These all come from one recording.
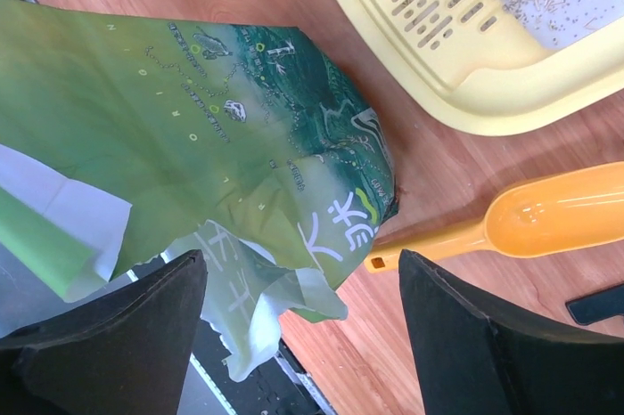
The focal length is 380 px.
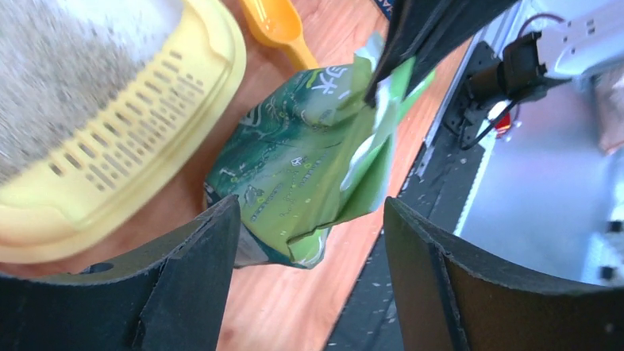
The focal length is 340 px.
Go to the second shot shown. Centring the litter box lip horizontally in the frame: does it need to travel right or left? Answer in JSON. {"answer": "right"}
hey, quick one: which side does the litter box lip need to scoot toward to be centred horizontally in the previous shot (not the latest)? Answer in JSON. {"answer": "left"}
